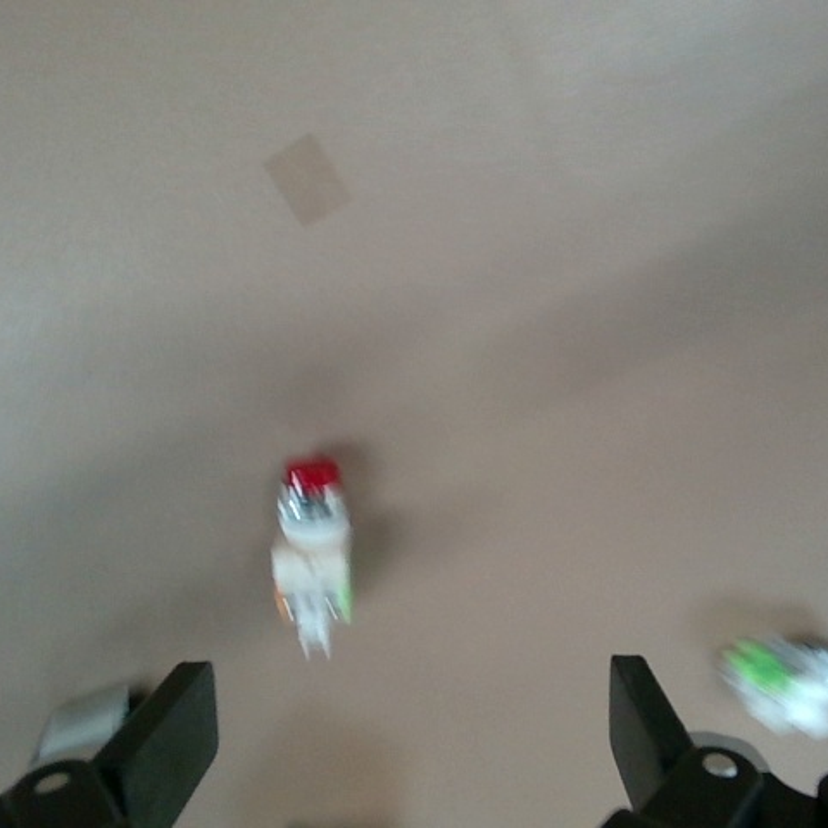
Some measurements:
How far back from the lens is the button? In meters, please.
It's about 0.288 m away.
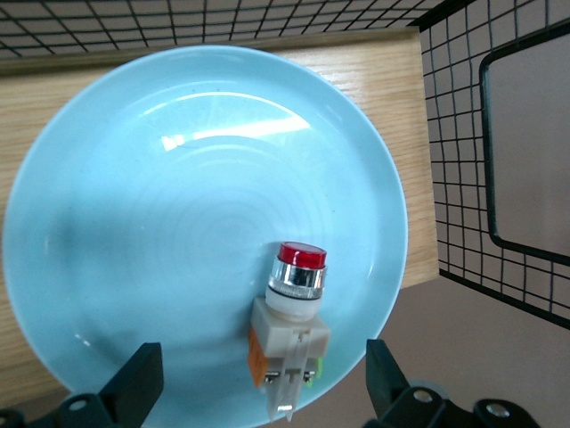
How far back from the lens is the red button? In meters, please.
It's about 0.167 m away.
